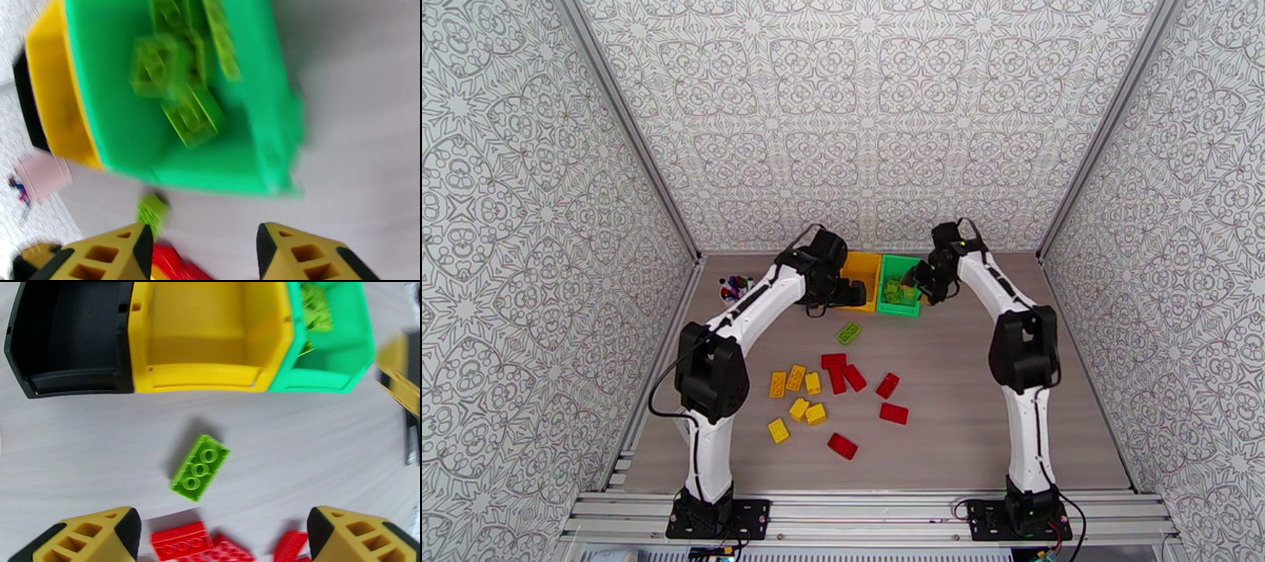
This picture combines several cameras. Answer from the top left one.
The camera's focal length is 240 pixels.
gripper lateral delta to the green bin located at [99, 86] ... 7.3 centimeters left.
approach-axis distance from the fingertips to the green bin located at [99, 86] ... 7.6 centimeters.
